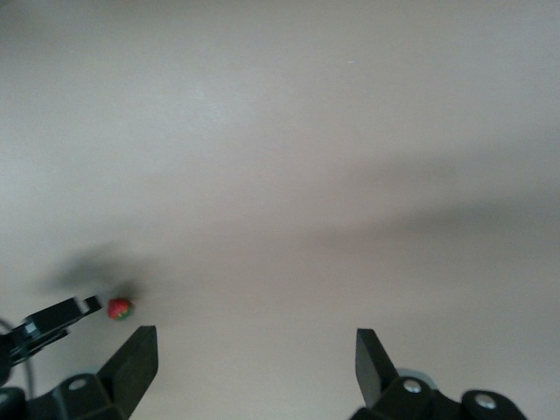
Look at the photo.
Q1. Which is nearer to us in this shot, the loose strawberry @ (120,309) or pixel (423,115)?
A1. pixel (423,115)

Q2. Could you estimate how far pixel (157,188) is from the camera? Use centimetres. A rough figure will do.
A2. 48

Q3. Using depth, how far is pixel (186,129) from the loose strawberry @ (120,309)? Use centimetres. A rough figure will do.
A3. 29

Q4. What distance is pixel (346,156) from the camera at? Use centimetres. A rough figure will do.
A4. 43

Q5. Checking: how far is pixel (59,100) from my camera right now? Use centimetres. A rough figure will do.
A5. 47

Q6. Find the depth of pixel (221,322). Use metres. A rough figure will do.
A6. 0.52

